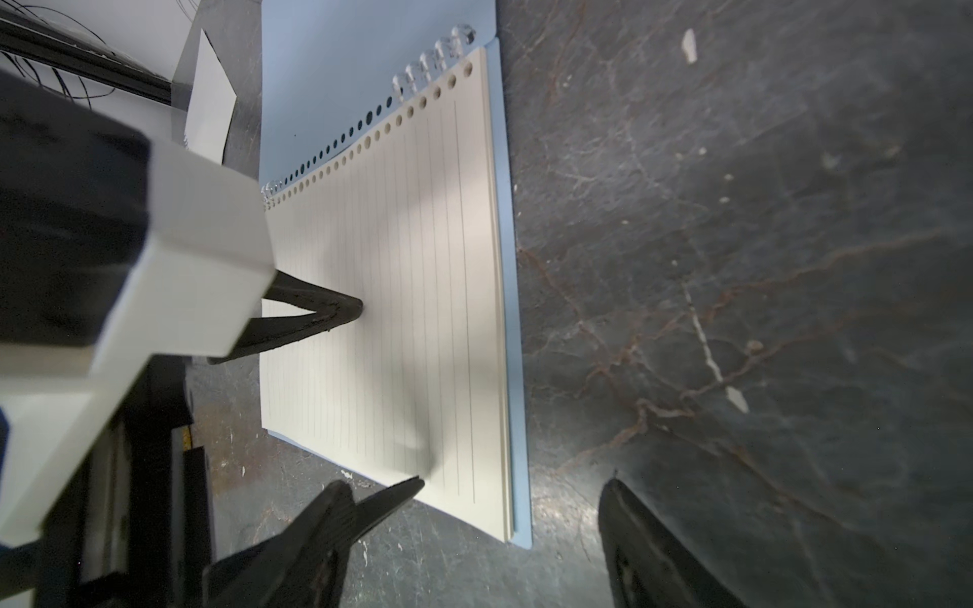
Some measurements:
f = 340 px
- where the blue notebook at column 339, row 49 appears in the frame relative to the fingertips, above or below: Above.
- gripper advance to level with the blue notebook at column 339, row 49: 19.9 cm.
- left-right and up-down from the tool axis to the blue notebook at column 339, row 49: Left: 9.0 cm and up: 12.6 cm.
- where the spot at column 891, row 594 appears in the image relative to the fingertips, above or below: Below.
